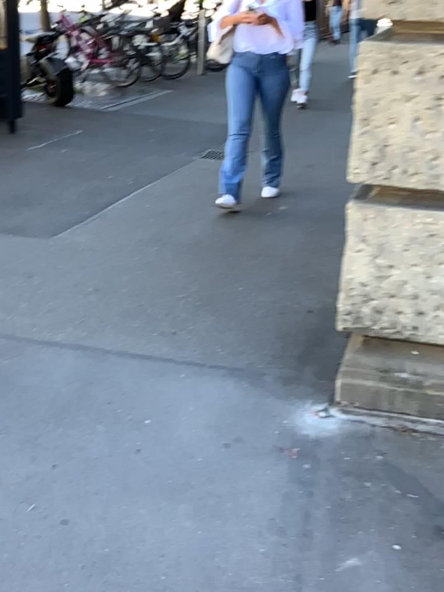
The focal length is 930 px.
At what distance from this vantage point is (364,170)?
293cm

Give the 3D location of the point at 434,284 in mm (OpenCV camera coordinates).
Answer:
(682, -38, 2983)

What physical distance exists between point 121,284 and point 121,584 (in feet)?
7.31

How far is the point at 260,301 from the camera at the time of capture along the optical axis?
4.20 metres

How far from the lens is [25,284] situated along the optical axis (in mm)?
4274

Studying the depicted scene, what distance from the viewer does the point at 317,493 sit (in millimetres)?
2705

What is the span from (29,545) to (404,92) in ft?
5.51

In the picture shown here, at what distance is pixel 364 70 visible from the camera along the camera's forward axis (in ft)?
9.31

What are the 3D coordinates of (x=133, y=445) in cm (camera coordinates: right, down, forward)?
(-27, 46, 291)

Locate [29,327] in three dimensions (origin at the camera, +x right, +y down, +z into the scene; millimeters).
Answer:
(-771, 126, 3767)

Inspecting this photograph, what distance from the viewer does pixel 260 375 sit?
11.3ft

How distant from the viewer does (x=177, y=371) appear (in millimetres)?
3455

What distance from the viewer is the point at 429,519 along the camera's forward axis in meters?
2.60

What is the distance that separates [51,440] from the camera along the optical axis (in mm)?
2898
